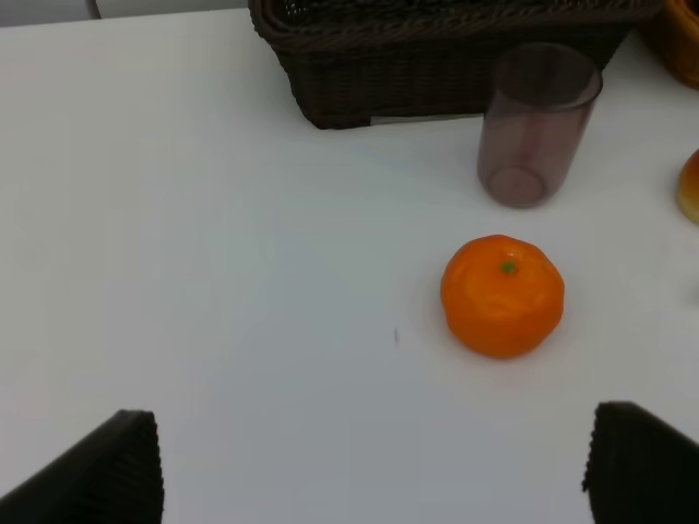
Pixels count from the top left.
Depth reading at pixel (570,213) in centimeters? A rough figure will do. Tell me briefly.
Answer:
Roughly 49 cm.
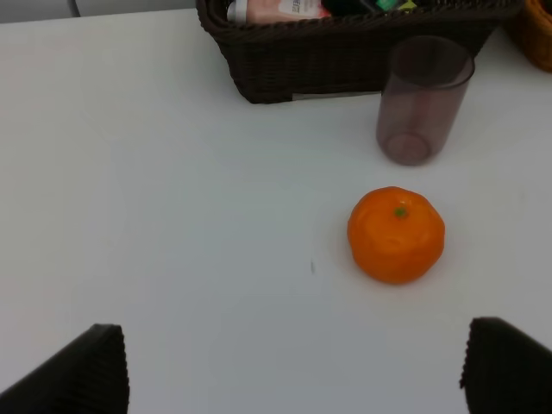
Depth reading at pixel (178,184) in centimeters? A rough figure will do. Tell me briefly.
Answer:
Roughly 49 cm.
